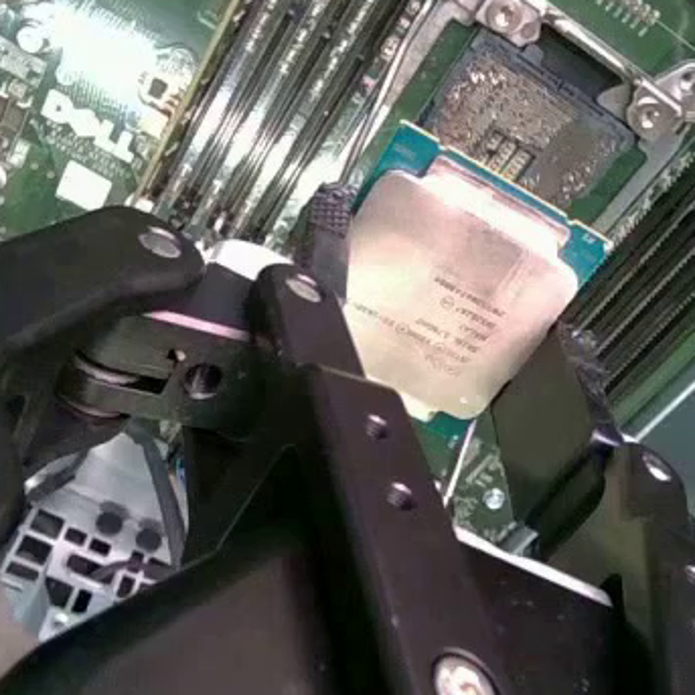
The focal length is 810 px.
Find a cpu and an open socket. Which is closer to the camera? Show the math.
Cpu: at (479, 282), depth ≈ 14.3 cm
Open socket: at (542, 94), depth ≈ 20.8 cm
Compare the depths: 14.3 < 20.8
Answer: cpu
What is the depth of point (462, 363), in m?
0.15
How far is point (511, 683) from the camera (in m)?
0.07
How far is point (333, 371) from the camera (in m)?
0.09
